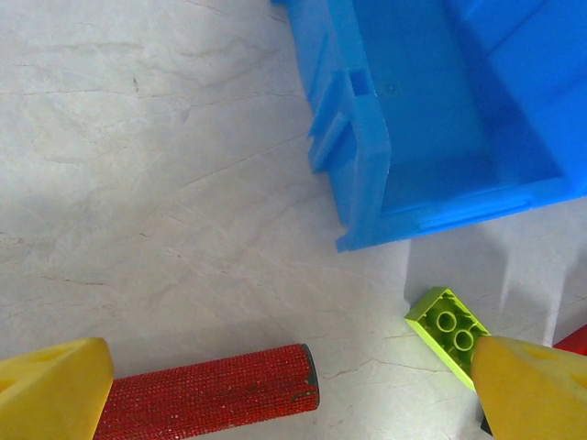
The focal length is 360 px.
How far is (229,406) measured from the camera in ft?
0.637

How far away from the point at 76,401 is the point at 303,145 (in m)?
0.212

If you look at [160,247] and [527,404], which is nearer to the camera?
[527,404]

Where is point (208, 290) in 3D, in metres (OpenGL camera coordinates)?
(-0.053, -0.046, -0.238)

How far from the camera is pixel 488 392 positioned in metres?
0.087

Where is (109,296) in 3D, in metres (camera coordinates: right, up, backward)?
(-0.115, -0.049, -0.231)

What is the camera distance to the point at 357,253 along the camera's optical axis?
252 millimetres

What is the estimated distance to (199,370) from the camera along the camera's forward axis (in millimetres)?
207

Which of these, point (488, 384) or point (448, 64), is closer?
point (488, 384)

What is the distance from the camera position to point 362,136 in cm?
14.4

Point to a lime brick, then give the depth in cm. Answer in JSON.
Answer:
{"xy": [449, 325], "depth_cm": 23.1}

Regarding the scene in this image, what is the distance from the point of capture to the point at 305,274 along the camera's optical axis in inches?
9.69

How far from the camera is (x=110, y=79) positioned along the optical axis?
0.253 meters

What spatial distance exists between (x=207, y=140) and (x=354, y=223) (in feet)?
0.423

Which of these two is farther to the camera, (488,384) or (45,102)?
(45,102)

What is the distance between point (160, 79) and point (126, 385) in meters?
0.203

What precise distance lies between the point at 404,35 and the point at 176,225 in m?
0.225

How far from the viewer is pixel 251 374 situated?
0.670ft
